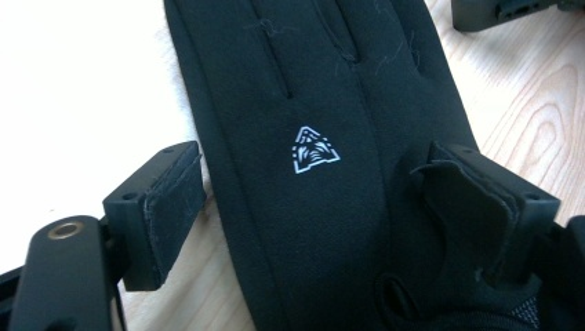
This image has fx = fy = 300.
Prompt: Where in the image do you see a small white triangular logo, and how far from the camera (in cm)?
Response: (312, 149), 9.7 cm

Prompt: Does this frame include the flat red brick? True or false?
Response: false

